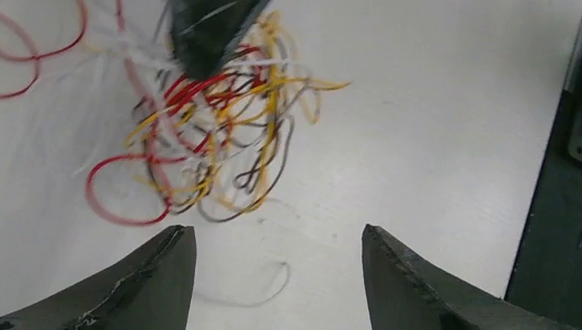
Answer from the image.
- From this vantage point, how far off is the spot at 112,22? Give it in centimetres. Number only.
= 33.2
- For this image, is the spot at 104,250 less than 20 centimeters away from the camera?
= No.
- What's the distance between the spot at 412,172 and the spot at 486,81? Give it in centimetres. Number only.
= 11.3
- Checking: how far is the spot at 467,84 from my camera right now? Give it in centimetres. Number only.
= 42.2
